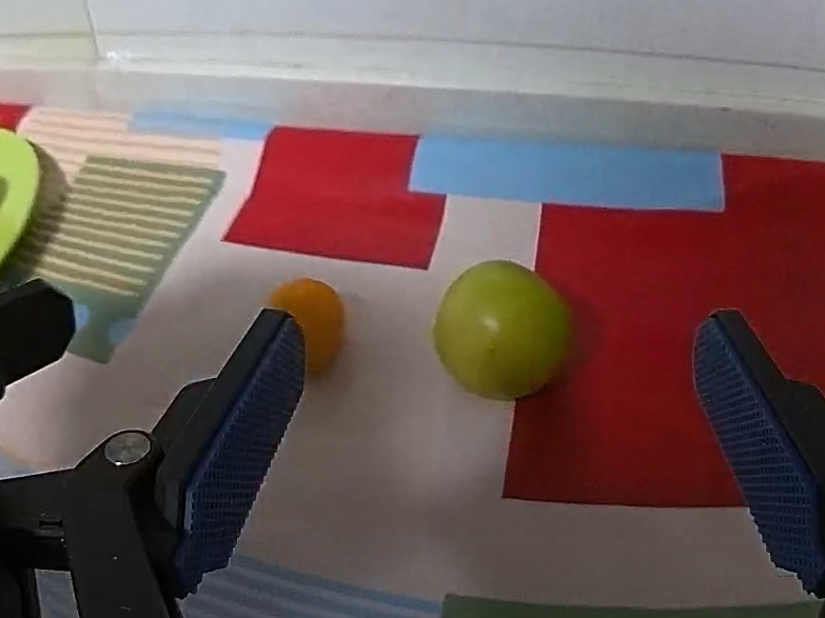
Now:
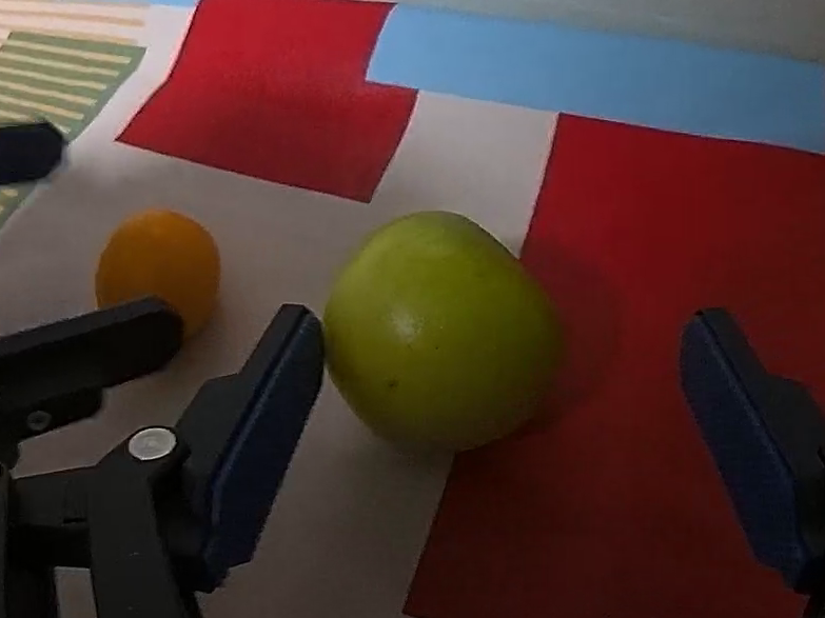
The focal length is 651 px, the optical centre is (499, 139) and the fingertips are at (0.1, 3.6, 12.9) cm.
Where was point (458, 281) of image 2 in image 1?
[520, 288]
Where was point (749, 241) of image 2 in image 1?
[675, 268]
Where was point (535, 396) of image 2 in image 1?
[559, 365]
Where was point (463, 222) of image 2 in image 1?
[512, 265]
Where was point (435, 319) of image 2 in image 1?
[509, 319]
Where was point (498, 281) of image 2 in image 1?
[541, 287]
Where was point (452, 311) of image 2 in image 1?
[520, 304]
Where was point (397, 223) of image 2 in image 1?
[473, 269]
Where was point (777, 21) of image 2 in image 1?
[680, 127]
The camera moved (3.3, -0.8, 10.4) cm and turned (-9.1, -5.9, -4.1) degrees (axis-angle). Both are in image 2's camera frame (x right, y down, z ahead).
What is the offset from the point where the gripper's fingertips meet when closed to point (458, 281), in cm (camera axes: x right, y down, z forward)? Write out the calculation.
Match in image 1: (520, 288)
Lens distortion: small
With the camera's turn undone = (520, 288) rotated by (9.1, 5.9, 4.1) degrees = (579, 186)
Shift in x = 579 - 458 = 121 px
Pixels from centre = 579 - 499 = 80 px
Depth = (focal length * move right - pixels from centre * move ahead) / shift = (651 * 3.3 - 80 * 10.4) / 121 = (2148.3 - 832) / 121 = 1316.3 / 121 = 10.9 cm
Right of the camera = (x - centre x) * depth / focal length = (458 - 499) * 10.9 / 651 = -0.7 cm
Down from the camera = (y - centre y) * depth / focal length = (281 - 139) * 10.9 / 651 = 2.4 cm
Offset = (right, down, depth) - fingertips = (-0.7, 2.4, 10.9) - (0.1, 3.6, 12.9) = (-0.8, -1.2, -2.0) cm
Between the fingers? maybe
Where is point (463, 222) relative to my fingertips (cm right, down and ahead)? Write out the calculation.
Match in image 1: (512, 265)
Lens distortion: small
With the camera's turn undone = (512, 265) rotated by (9.1, 5.9, 4.1) degrees = (573, 164)
Shift in x = 573 - 463 = 110 px
Pixels from centre = 573 - 499 = 74 px
Depth = (focal length * move right - pixels from centre * move ahead) / shift = (651 * 3.3 - 74 * 10.4) / 110 = (2148.3 - 769.6) / 110 = 1378.7 / 110 = 12.5 cm
Right of the camera = (x - centre x) * depth / focal length = (463 - 499) * 12.5 / 651 = -0.7 cm
Down from the camera = (y - centre y) * depth / focal length = (222 - 139) * 12.5 / 651 = 1.6 cm
Offset = (right, down, depth) - fingertips = (-0.7, 1.6, 12.5) - (0.1, 3.6, 12.9) = (-0.8, -2.0, -0.4) cm
Between the fingers? no
